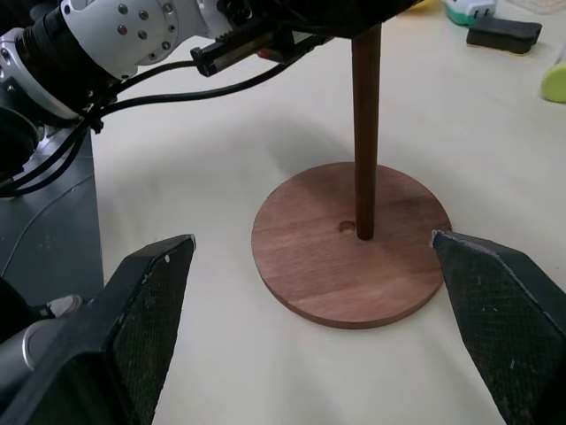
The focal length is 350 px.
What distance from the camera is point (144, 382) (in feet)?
0.22

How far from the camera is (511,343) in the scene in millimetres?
68

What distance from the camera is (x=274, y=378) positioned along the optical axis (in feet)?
0.67

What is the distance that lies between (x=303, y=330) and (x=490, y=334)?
6.12 inches

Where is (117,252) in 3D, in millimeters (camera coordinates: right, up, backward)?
(-131, -33, -281)

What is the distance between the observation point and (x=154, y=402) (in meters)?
0.07

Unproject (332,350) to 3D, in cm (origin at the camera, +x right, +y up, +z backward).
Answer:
(3.3, -8.3, -20.9)

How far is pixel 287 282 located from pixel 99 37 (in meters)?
0.20

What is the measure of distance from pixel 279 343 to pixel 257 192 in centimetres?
13.2

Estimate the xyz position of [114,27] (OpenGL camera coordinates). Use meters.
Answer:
(-0.100, 0.113, -0.211)

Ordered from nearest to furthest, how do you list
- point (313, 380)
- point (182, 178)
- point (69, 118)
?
point (313, 380), point (69, 118), point (182, 178)

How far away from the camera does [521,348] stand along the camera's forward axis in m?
0.07

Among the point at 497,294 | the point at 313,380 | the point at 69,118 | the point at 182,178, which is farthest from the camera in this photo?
the point at 182,178

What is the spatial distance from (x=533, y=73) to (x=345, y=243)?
30.4 cm

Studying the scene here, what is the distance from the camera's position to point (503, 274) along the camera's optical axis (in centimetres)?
7.1

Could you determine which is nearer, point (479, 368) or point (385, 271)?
point (479, 368)

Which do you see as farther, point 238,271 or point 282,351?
point 238,271

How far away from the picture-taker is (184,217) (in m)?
0.29

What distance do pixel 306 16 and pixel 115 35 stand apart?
0.14 meters

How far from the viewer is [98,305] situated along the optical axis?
0.06 metres

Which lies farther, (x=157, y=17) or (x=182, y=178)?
(x=182, y=178)

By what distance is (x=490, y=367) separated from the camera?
0.07 m

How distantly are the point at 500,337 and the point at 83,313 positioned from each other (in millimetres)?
82
